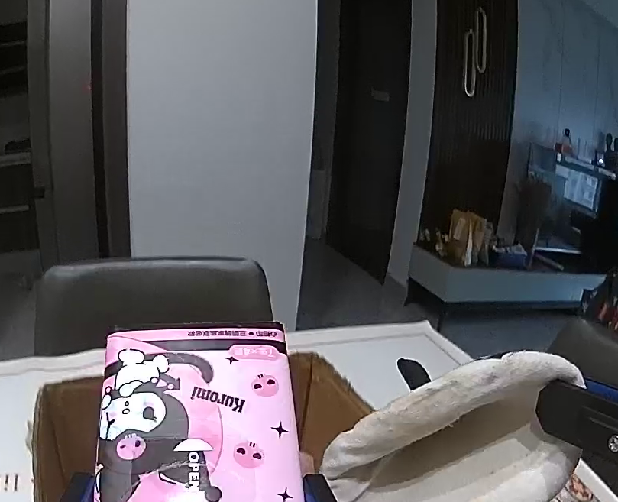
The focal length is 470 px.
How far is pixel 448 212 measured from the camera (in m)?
2.788

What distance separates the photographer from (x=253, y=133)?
1440 mm

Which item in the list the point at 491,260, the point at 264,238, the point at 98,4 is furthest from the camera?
the point at 491,260

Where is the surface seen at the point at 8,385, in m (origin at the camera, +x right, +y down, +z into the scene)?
(-0.392, 0.164, 0.507)

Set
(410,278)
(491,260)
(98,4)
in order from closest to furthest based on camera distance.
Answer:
(98,4) < (491,260) < (410,278)

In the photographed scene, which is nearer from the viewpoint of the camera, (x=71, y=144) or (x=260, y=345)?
(x=260, y=345)

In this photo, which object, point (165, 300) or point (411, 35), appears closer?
point (165, 300)

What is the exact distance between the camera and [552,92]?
2.861 meters

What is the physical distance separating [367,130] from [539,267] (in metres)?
1.459

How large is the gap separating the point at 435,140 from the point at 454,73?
1.403 feet

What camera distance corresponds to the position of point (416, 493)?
0.141m

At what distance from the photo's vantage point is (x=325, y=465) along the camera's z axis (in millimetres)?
144

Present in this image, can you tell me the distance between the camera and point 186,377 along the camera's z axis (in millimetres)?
111

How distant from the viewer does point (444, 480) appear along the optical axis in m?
0.141

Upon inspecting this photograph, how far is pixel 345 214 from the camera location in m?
3.638

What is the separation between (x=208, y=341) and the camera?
0.121m

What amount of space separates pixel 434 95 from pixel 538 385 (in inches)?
104.48

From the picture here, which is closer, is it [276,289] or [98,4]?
[98,4]

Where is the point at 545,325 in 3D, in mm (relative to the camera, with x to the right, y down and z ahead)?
(1596, 384, 2830)

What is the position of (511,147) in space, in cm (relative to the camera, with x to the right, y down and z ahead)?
(133.2, -72.7, 283.2)

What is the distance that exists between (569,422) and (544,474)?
0.021m

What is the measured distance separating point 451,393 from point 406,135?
2870mm

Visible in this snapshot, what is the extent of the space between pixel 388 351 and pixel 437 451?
0.598 m
